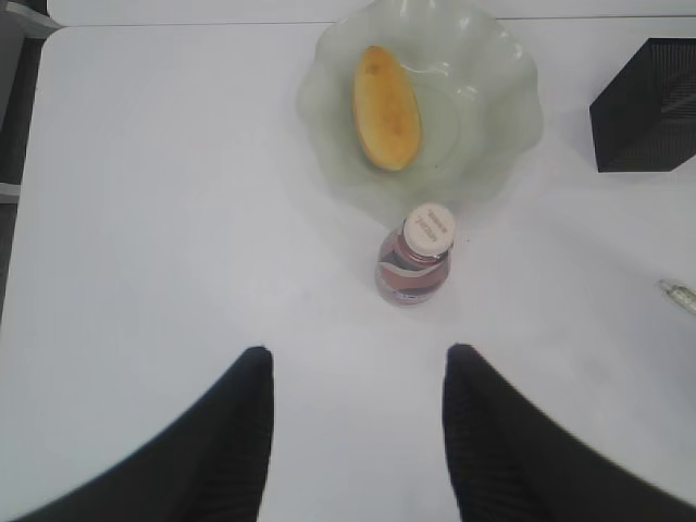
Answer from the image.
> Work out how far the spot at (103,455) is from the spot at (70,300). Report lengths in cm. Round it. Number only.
14
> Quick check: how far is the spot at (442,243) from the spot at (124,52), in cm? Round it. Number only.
42
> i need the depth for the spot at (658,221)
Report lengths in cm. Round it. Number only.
50
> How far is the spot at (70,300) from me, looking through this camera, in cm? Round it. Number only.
49
